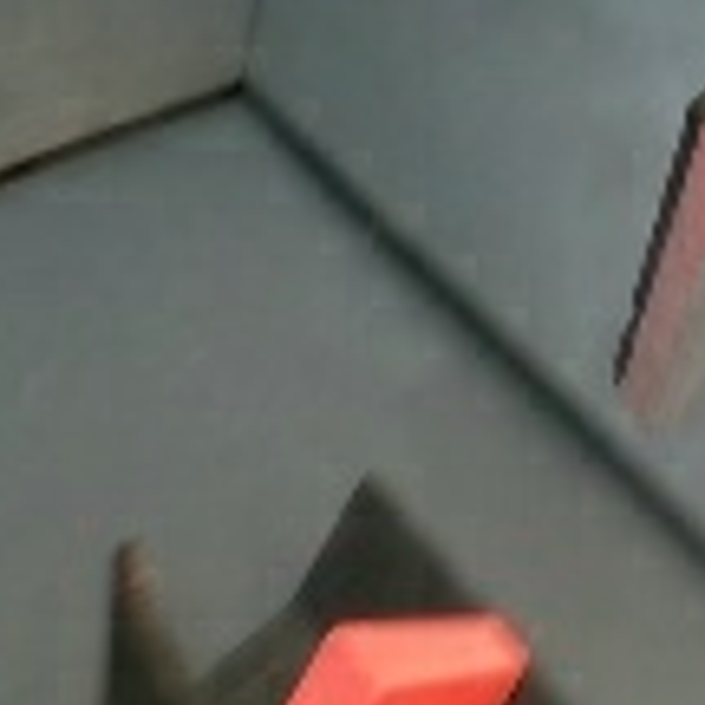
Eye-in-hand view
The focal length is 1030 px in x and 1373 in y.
**Question:** Tell me the depth offset from the surface at (277, 590) to the surface at (577, 133).
**Answer:** 10.3 cm.

**Question:** Which has the larger distance to the camera, the surface at (701, 316) or the surface at (199, 75)?
**Answer:** The surface at (199, 75).

**Question:** Do you think the surface at (212, 316) or the surface at (460, 682) is closer to the camera?
**Answer:** The surface at (460, 682).

**Question:** Camera-to-surface at (642, 662) range?
**Answer:** 36.5 cm.

